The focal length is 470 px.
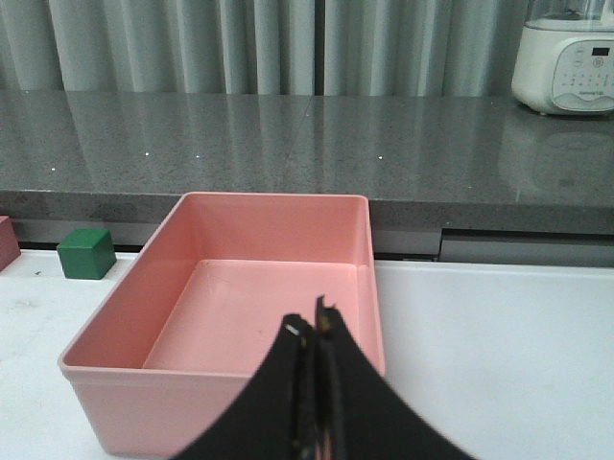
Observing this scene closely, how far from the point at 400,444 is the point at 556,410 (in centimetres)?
44.9

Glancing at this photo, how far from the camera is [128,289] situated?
1.468 ft

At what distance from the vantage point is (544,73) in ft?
3.034

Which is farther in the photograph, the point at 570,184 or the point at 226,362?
the point at 570,184

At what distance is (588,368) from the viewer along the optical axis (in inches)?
18.73

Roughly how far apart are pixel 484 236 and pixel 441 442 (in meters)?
0.631

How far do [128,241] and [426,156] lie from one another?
477 mm

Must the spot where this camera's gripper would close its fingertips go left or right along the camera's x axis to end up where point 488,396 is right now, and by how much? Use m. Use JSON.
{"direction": "right", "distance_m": 0.170}

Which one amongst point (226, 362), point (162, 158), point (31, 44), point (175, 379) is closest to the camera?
point (175, 379)

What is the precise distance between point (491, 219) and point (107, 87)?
1065 millimetres

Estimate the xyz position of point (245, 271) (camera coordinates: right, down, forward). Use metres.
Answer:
(-0.078, 0.070, 0.626)

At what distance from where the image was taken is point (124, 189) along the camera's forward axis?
64.9 cm

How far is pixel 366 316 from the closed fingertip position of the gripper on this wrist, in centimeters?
35.7

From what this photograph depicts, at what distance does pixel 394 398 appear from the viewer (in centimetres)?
7.7

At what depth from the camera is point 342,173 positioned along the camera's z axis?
0.704m

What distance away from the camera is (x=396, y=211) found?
621mm

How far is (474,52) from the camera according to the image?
1131 mm

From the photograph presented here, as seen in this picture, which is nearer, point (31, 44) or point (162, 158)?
point (162, 158)

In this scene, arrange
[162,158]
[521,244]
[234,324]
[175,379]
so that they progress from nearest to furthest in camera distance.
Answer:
[175,379], [234,324], [521,244], [162,158]

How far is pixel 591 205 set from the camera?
0.598 m

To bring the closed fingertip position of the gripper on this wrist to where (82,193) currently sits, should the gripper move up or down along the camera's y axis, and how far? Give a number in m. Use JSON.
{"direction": "up", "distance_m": 0.067}

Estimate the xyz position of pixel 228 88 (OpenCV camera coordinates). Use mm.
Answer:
(-191, -333, 1209)

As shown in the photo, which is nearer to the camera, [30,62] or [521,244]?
[521,244]

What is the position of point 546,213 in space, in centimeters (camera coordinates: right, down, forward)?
(30.7, -0.7, 60.3)

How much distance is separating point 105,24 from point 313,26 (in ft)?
1.743

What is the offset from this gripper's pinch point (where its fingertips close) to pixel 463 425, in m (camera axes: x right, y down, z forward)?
(0.137, 0.149, 0.300)

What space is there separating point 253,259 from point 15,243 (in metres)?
0.337
